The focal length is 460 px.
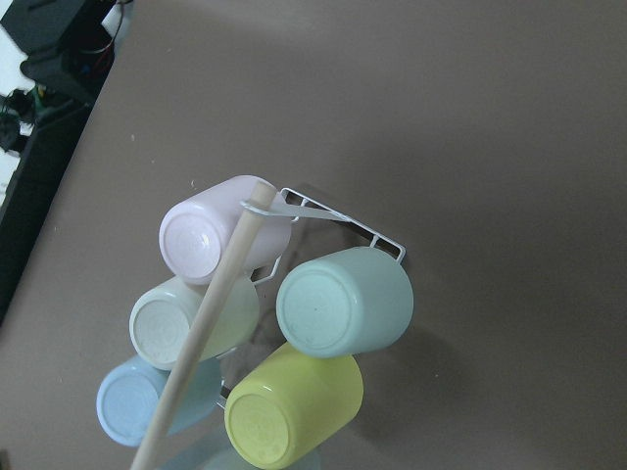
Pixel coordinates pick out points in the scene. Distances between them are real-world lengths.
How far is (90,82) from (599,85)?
54.5 centimetres

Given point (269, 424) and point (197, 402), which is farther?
point (197, 402)

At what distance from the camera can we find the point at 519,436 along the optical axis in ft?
1.21

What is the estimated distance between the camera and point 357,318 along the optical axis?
253 millimetres

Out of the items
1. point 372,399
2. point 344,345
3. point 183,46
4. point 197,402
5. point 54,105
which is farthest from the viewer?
point 54,105

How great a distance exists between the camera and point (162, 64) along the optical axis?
514 millimetres

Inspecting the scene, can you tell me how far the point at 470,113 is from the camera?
387mm

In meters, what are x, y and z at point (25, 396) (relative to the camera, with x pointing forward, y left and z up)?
(0.591, 0.375, -0.207)

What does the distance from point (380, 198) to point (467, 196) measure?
0.07m

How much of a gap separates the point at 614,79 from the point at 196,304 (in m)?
0.35

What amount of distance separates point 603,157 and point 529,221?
0.235ft

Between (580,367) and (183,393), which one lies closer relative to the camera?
(183,393)

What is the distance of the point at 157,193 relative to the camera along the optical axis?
0.51 m

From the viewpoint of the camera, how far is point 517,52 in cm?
37.4

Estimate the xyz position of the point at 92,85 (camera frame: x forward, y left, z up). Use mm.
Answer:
(562, 274, 188)

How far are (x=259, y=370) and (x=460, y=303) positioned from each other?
7.38 inches

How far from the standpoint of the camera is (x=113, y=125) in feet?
1.77

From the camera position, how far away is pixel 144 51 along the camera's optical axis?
1.718 feet

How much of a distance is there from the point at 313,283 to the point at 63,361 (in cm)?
45.2

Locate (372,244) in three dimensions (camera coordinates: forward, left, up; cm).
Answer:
(41.1, -5.3, -0.6)

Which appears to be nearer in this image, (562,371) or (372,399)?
(562,371)

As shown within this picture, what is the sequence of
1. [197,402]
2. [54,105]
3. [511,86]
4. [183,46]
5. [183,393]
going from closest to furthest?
[183,393] < [197,402] < [511,86] < [183,46] < [54,105]

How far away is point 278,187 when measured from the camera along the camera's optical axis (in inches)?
17.93
